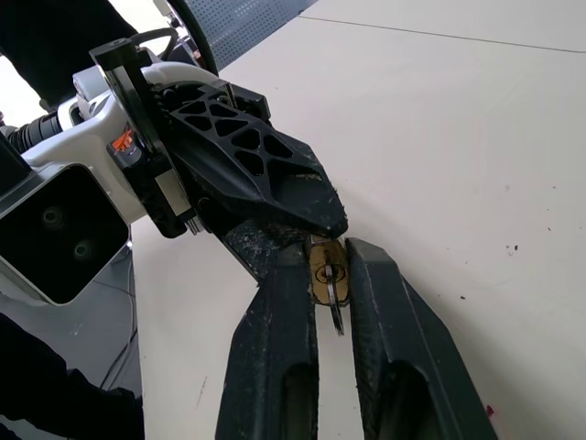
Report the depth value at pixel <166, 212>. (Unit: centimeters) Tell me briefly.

Roughly 14.2 cm from the viewpoint.

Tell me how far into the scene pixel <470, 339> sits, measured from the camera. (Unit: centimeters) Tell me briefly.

16.8 cm, roughly.

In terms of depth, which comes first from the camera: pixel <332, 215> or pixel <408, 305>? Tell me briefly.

It's pixel <408, 305>.

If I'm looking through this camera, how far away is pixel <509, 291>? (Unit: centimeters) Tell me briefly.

Roughly 17.4 cm from the viewpoint.

